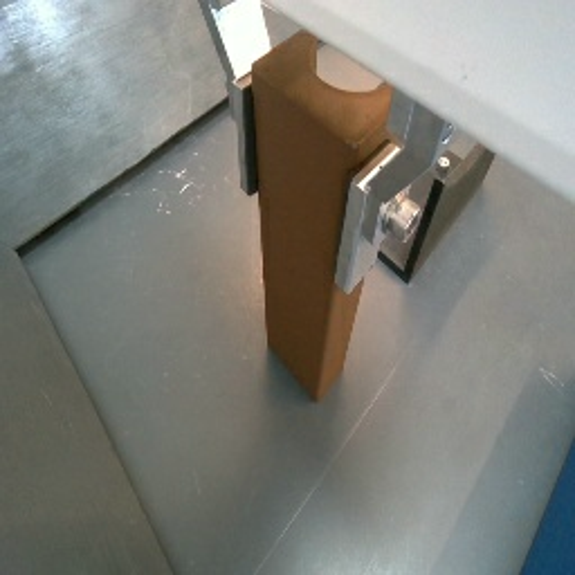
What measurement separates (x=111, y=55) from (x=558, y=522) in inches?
15.58

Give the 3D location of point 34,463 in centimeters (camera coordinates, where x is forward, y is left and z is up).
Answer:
(17.1, 12.1, -6.4)

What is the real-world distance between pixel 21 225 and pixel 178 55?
0.576ft

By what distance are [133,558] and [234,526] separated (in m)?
0.052

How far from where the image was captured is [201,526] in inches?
7.65

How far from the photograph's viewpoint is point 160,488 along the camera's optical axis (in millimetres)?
203

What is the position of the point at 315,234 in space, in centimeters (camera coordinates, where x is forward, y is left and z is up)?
(13.9, -1.4, 1.6)

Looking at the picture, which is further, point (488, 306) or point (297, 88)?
point (488, 306)

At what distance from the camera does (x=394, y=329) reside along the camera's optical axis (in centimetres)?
24.9

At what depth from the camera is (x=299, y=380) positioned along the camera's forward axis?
0.745 feet

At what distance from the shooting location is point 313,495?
0.661ft

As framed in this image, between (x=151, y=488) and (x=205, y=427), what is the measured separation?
3.9cm

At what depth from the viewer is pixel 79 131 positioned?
0.290m

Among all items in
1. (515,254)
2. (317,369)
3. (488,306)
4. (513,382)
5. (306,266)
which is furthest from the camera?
(515,254)

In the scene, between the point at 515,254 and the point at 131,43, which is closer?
the point at 515,254

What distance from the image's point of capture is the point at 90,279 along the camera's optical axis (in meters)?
0.268

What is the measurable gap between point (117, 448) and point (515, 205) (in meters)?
0.340

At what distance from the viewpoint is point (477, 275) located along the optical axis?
26.9cm

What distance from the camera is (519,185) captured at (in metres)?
0.312

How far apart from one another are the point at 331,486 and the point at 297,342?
0.066 metres

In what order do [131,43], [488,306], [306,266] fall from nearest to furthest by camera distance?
[306,266] → [488,306] → [131,43]

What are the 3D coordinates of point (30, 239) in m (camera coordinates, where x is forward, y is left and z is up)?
(0.276, 0.198, 0.030)

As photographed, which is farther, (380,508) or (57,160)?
(57,160)
